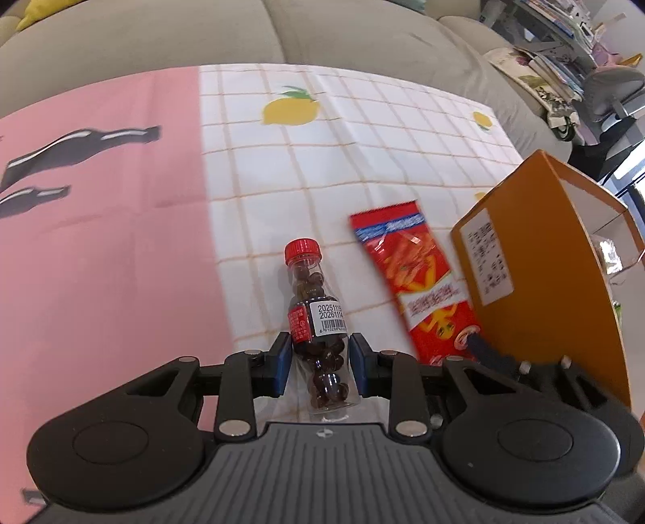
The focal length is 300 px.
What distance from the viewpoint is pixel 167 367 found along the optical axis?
83 millimetres

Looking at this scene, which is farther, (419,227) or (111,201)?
(419,227)

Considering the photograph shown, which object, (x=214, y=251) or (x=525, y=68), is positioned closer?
(x=214, y=251)

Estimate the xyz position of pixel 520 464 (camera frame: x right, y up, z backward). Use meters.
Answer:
(0.039, -0.039, -0.041)

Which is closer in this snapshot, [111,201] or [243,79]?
[111,201]

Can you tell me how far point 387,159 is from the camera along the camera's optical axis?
26.1cm

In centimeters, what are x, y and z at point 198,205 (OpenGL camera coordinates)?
(-8.4, 4.3, -18.6)

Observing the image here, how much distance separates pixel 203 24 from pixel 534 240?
48.0cm

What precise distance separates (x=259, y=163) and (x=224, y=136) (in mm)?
43

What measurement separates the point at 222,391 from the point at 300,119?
24.7 cm

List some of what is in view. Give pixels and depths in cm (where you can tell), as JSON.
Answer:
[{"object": "small clear bottle", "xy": [319, 319]}, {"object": "red snack packet", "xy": [419, 282], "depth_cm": 20.0}, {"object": "pink cloth", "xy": [101, 242], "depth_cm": 15.4}]

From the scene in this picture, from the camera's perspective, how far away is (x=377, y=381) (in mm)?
100

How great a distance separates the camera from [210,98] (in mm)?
235

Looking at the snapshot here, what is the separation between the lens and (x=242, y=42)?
0.310m

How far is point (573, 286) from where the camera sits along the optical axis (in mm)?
135

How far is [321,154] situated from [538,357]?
8.92 inches

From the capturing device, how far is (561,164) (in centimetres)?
15.8

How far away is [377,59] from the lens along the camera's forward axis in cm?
37.7
